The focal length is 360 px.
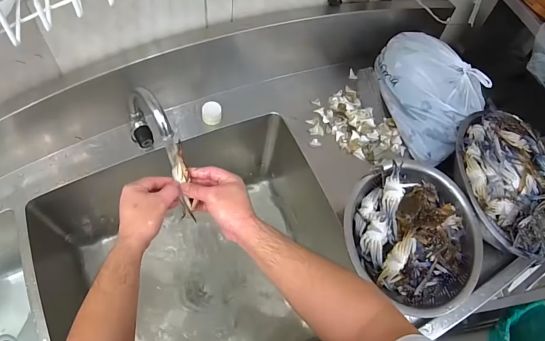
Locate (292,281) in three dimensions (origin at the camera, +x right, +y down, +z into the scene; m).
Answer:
(0.028, 0.138, 0.436)

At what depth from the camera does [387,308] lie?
1.247 ft

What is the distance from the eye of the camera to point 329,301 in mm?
402

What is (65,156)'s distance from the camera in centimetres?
69.8

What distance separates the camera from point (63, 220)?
0.770 metres

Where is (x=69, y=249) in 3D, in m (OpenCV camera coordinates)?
(-0.532, 0.196, 0.811)

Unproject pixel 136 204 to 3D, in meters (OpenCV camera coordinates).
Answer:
(-0.190, 0.045, 0.472)

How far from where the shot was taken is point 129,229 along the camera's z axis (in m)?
0.458

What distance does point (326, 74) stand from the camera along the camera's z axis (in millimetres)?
883

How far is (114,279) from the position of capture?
1.326 feet

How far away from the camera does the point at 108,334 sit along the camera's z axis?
35.1 centimetres

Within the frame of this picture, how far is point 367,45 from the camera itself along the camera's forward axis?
3.044ft
